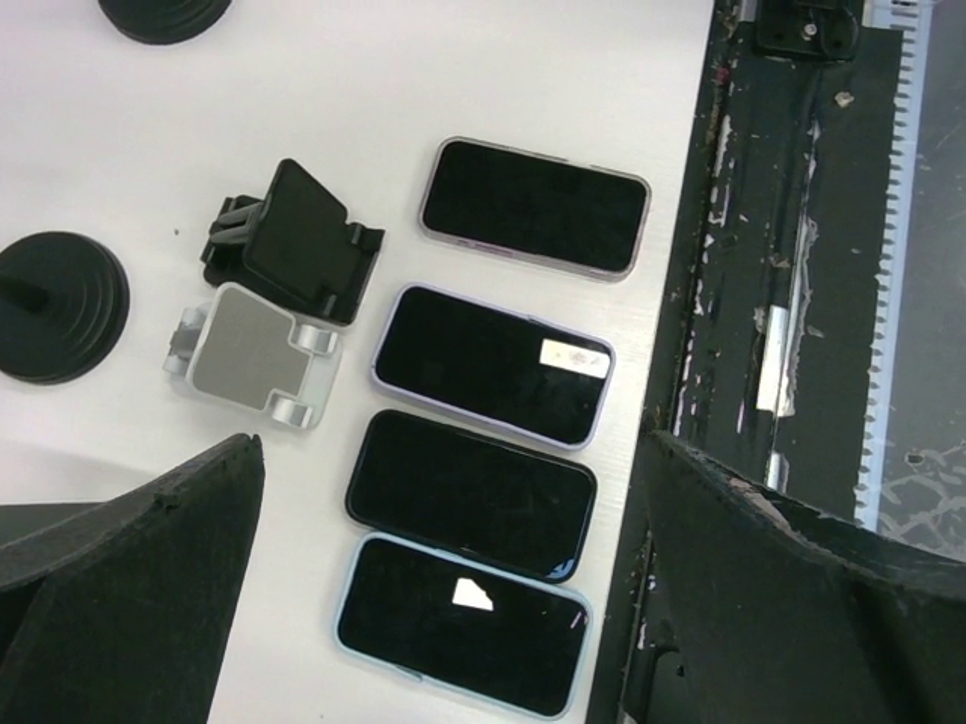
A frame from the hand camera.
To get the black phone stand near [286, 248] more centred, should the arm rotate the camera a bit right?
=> no
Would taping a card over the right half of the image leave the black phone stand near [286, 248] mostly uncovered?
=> yes
